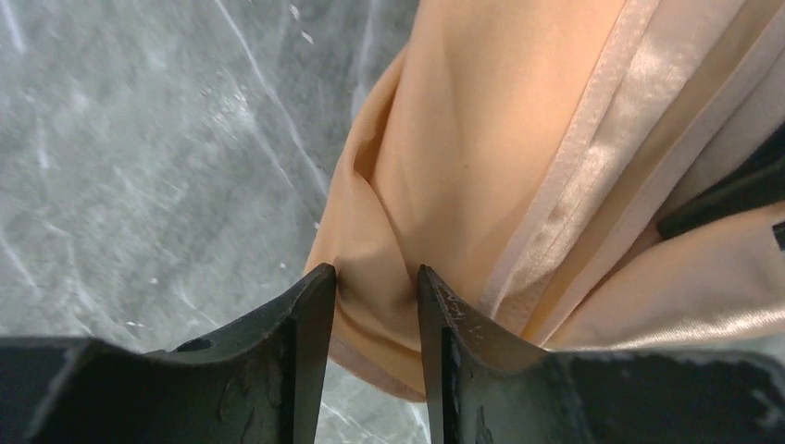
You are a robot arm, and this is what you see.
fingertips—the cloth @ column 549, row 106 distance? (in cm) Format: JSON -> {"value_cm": 8.2}
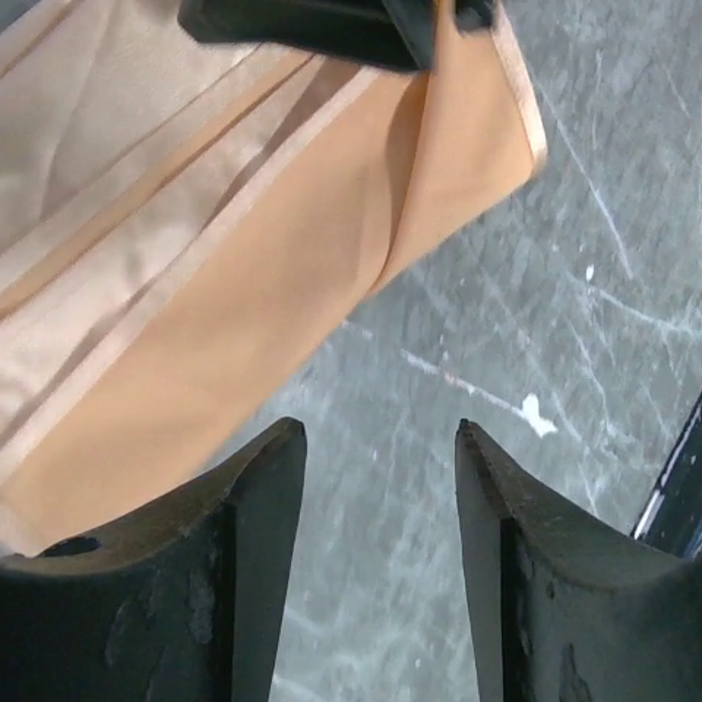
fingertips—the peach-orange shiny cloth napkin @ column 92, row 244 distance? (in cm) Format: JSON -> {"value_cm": 14.3}
